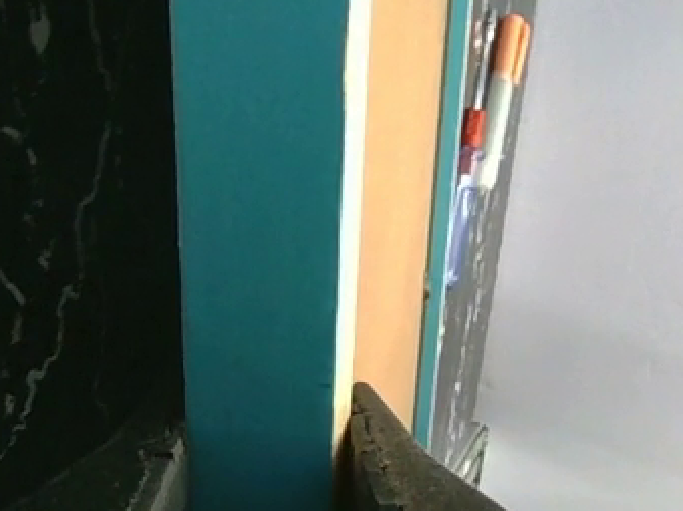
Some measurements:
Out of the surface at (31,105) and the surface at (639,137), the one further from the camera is the surface at (639,137).
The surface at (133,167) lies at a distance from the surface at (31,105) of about 1.5 inches.
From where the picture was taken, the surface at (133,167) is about 7.5 inches away.
